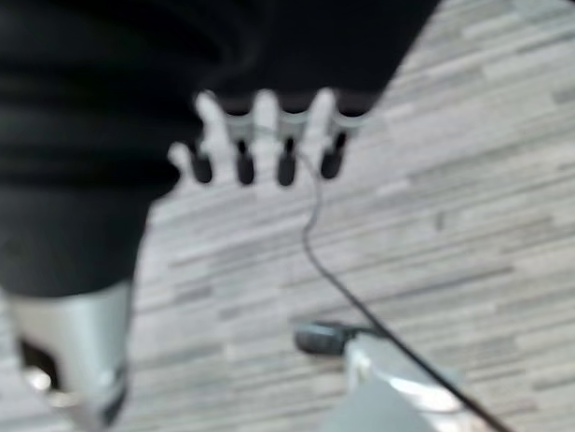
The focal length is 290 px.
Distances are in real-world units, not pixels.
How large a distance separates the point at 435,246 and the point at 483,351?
21.4 centimetres

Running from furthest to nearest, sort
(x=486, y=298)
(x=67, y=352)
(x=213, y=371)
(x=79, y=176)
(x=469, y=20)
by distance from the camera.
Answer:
(x=469, y=20) → (x=213, y=371) → (x=486, y=298) → (x=67, y=352) → (x=79, y=176)

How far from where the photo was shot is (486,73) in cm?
69.5

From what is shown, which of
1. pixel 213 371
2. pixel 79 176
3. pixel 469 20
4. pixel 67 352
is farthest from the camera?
pixel 469 20

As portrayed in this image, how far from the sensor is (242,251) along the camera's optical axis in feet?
2.33

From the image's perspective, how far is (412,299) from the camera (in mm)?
619

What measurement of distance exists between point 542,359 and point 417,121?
53.2cm

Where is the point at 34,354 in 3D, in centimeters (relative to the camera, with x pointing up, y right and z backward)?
(-5.2, -9.6, -10.4)

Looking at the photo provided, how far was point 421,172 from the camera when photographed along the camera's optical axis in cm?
67.4

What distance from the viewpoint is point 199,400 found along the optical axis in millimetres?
654

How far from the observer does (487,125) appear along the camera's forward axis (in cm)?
67.0

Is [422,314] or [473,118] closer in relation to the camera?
[422,314]

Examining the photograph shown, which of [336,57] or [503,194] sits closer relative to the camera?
[336,57]

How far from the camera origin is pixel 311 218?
0.70m

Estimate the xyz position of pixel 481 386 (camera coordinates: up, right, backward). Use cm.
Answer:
(-32.4, 36.6, -56.2)

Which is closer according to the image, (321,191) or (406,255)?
(406,255)

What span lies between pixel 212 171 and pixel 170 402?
722 millimetres

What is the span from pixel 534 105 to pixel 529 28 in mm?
193

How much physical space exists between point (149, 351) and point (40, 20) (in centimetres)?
80.0

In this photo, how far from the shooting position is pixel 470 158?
0.66 metres

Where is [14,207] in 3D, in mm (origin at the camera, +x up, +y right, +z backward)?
(2, -70, -73)

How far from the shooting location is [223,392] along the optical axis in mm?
649

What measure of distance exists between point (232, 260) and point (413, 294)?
410mm
